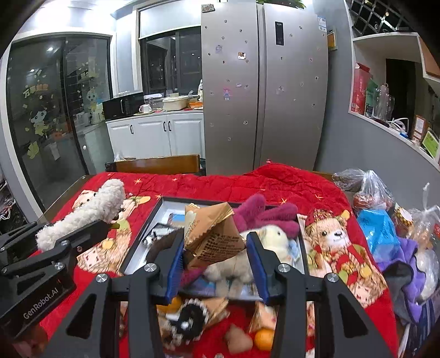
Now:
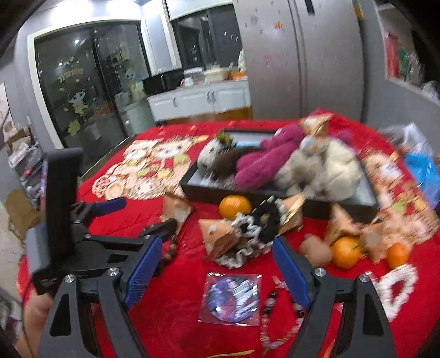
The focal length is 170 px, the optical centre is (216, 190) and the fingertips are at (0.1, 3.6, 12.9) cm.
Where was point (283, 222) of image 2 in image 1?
[206, 322]
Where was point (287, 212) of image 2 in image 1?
[210, 314]
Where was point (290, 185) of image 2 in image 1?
[219, 279]
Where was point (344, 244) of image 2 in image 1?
[266, 335]
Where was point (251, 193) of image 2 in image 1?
[180, 291]
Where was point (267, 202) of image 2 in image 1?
[192, 304]
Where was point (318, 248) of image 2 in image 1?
[239, 339]
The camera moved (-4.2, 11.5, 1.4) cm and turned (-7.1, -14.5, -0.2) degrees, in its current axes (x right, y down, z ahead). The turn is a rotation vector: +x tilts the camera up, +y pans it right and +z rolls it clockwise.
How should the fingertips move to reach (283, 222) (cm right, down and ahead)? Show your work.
Same point in image 1: (206, 322)
Lens distortion: too large to triangulate
Estimated depth ≈ 17.6 cm
Right of the camera ≈ 7.5 cm
Down from the camera ≈ 3.6 cm
From the fingertips = (right, down, depth) - fingertips = (7.5, 3.6, 17.6) - (0.1, 3.6, 12.9) = (7.4, 0.0, 4.7) cm
Would the fingertips close on that exact spot? no
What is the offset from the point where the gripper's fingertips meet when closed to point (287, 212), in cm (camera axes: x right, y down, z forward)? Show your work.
Same point in image 1: (210, 314)
Lens distortion: too large to triangulate
Estimated depth ≈ 18.0 cm
Right of the camera ≈ 8.1 cm
Down from the camera ≈ 2.5 cm
From the fingertips = (right, down, depth) - fingertips = (8.1, 2.5, 18.0) - (0.1, 3.6, 12.9) = (8.0, -1.1, 5.1) cm
Would the fingertips close on that exact spot? no
